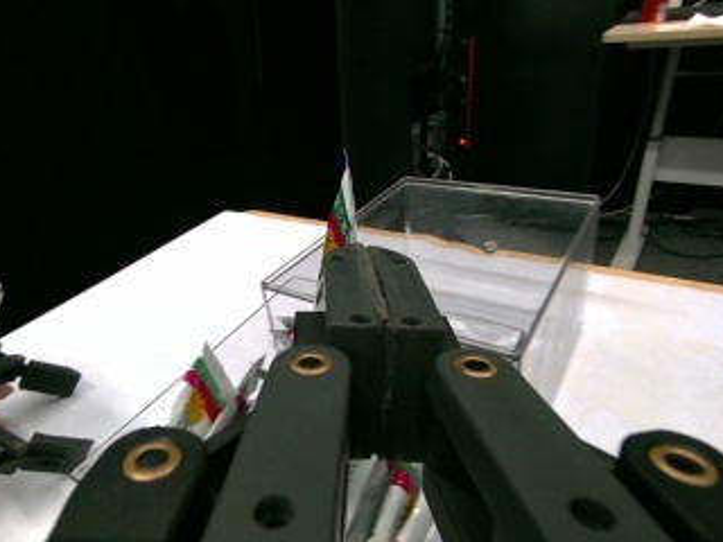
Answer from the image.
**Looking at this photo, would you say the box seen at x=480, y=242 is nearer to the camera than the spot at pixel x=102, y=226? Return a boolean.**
true

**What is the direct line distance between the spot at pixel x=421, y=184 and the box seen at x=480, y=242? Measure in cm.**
~6.9 cm

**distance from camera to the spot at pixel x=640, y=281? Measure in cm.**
~45.8 cm

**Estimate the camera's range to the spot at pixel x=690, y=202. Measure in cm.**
~199.7 cm

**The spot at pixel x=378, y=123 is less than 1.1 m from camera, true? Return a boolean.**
false

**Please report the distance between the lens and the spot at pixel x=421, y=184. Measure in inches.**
~16.4 in

